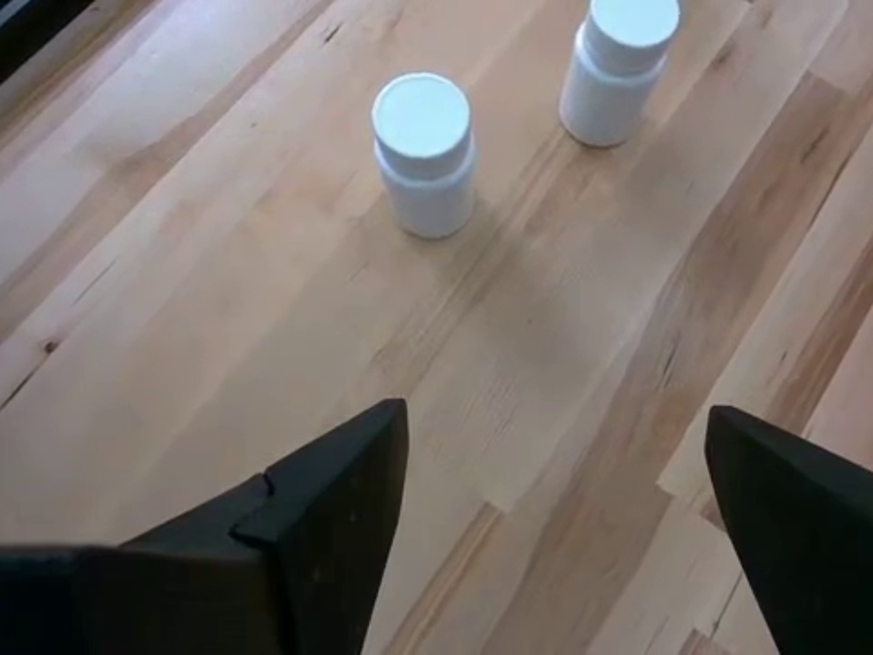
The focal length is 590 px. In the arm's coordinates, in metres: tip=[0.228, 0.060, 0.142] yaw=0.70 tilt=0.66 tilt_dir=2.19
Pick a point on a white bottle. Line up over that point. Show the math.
White bottle: at (624, 35)
Going straight down, the gripper lands at: (517, 485)
Offset right in the picture ~ 0.036 m
Offset up in the picture ~ 0.163 m
Picture right, in the arm's axes = (cos(yaw), sin(yaw)) = (cos(0.70), sin(0.70)) = (0.765, 0.644)
Picture up, in the arm's axes = (-sin(yaw), cos(yaw)) = (-0.644, 0.765)
Move = offset right * picture right + offset up * picture up = 0.036 * (0.765, 0.644) + 0.163 * (-0.644, 0.765) = (-0.077, 0.148) m
Target = tip + move = (0.228, 0.060) + (-0.077, 0.148) = (0.151, 0.208) m
Distance to move = sqrt((-0.077)**2 + 0.148**2) = 0.167 m
Already lined up (within 0.02 m)? 0.167 >= 0.02, so no
